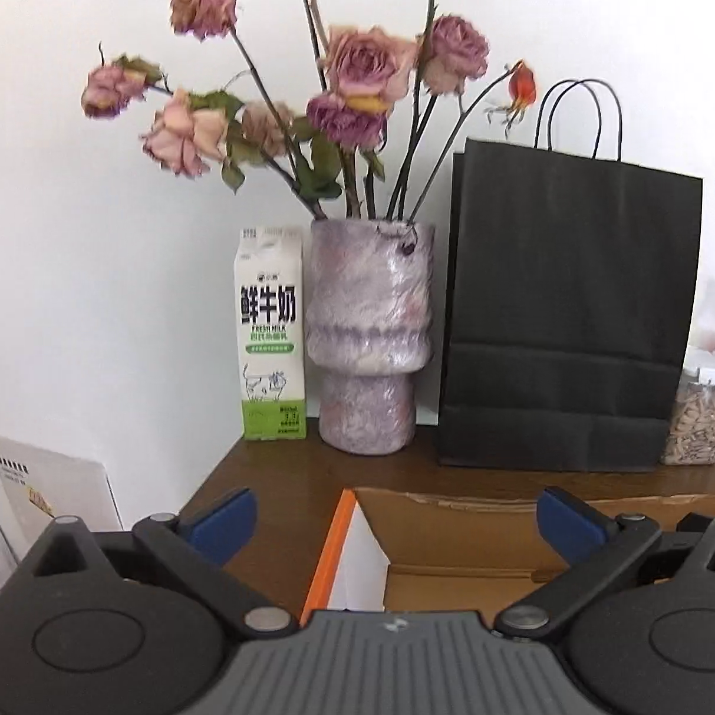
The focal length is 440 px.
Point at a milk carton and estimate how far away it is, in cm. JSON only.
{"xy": [272, 336], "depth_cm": 44.9}
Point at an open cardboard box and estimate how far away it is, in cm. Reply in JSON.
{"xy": [520, 519], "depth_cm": 27.6}
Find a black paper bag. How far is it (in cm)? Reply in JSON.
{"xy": [567, 318], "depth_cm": 40.5}
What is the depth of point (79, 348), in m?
0.585
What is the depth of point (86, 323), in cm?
57.0
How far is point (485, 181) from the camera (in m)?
0.377
